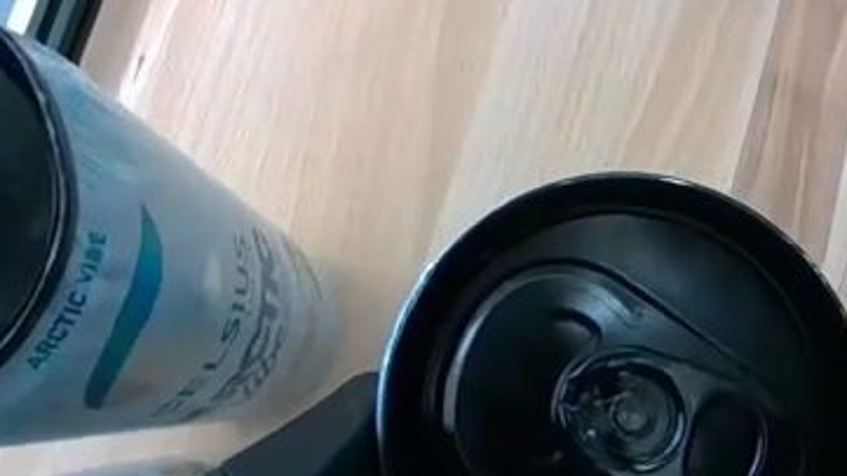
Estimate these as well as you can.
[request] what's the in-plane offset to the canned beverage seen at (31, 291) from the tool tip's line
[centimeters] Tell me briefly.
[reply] You'd go 7 cm to the left and 2 cm up.
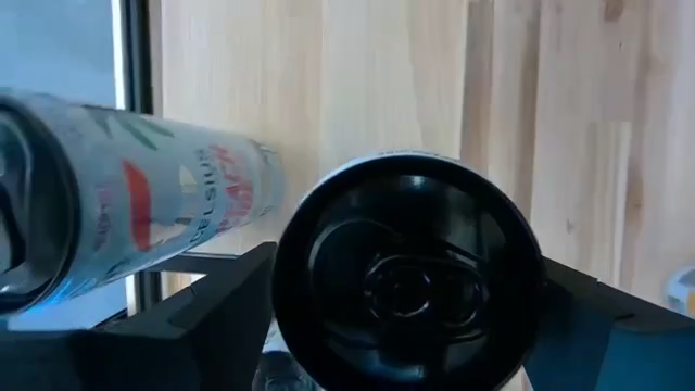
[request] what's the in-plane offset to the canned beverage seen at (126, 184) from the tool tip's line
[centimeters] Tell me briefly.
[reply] You'd go 7 cm to the left and 3 cm up.
